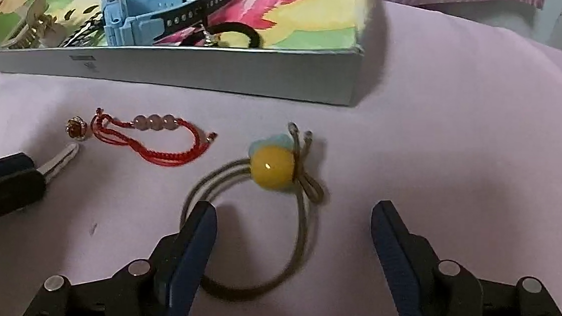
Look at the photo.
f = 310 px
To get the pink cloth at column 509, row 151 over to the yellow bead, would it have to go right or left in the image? left
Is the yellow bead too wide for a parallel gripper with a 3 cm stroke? nope
